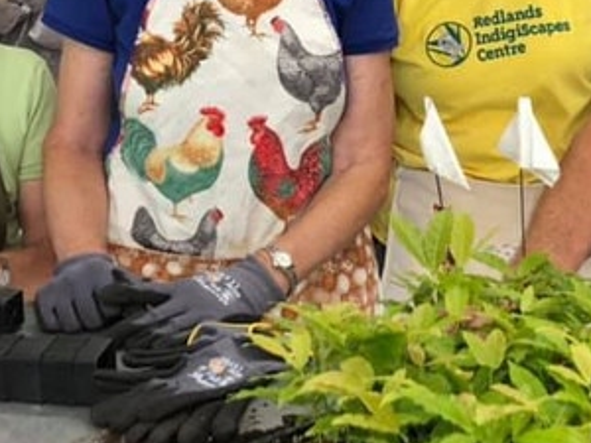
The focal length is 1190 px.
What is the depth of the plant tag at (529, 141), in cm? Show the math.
Endpoints: (517, 102), (554, 184)
True size: about 8.0 cm
Size in the image = sqrt((554 - 517)^2 + (184 - 102)^2) = 90 px
Depth = focal length * true size / size in the image = 1190 * 8.0 / 90 = 105.8 cm
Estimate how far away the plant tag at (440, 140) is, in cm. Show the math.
Endpoints: (426, 96), (466, 190)
True size: about 9.1 cm
Size in the image = sqrt((466 - 426)^2 + (190 - 96)^2) = 102 px
Depth = focal length * true size / size in the image = 1190 * 9.1 / 102 = 106.2 cm
